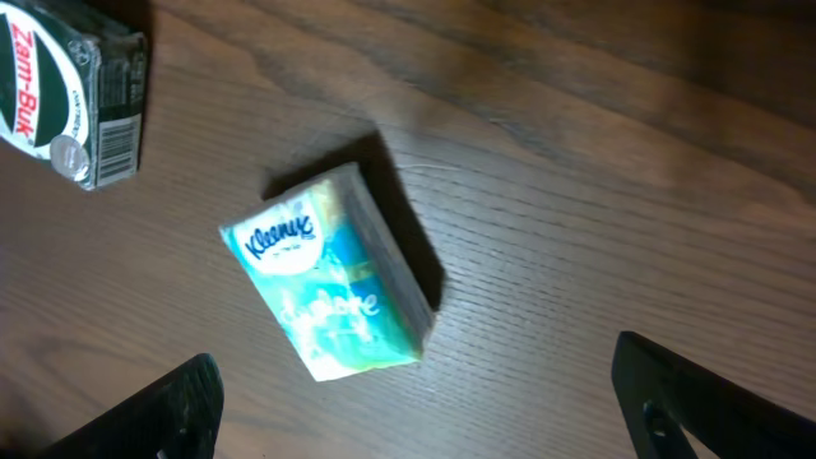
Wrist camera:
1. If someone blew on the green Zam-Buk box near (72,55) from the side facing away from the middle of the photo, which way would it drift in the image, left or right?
right
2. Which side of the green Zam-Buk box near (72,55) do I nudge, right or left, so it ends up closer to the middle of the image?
left
